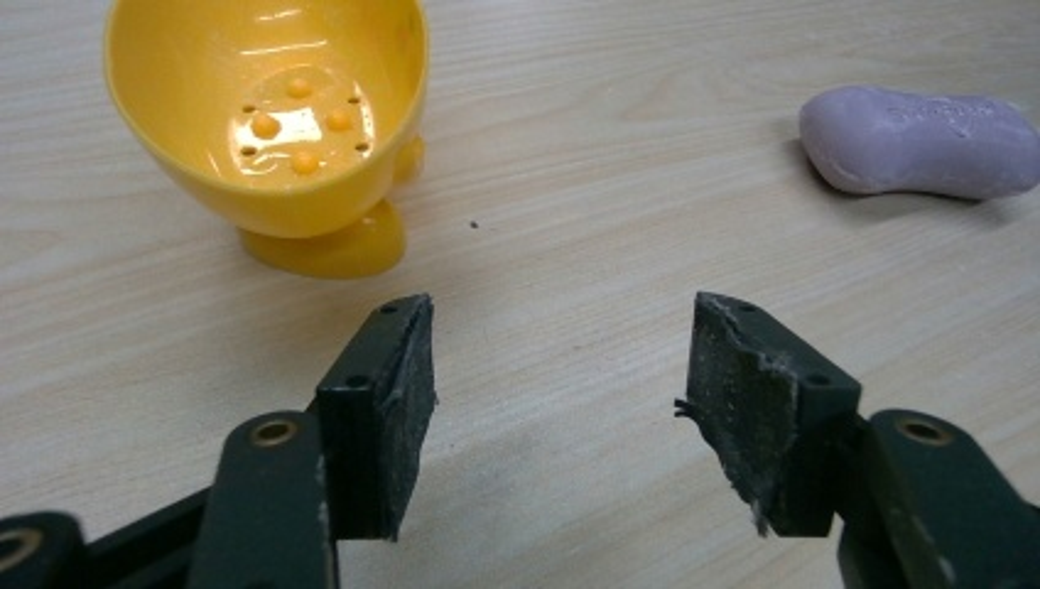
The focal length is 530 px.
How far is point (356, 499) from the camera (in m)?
0.07
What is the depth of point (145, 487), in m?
0.12
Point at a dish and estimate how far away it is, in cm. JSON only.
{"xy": [293, 123], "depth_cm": 16.1}
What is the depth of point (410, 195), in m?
0.18
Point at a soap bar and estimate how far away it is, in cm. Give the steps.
Location: (923, 141)
Edge pixels: (917, 192), (922, 94)
Apparent span = sqrt((922 - 917)^2 + (192 - 94)^2) = 98 px
Physical span: about 3.9 cm
Depth = focal length * physical span / apparent span = 530 * 3.9 / 98 = 21.1 cm
